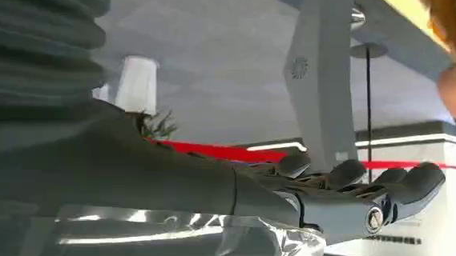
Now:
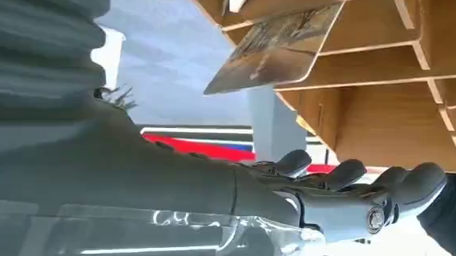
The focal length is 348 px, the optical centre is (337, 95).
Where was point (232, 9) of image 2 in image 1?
out of view
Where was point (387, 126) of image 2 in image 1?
out of view
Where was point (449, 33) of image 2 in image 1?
out of view
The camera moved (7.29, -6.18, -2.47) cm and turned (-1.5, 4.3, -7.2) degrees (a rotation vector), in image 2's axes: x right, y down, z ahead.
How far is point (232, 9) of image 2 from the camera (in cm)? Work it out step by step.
In image 1: out of view, so can't triangulate
Depth ≈ 17.7 cm
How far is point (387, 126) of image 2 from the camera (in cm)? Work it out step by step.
In image 1: out of view, so can't triangulate
Depth ≈ 25.4 cm
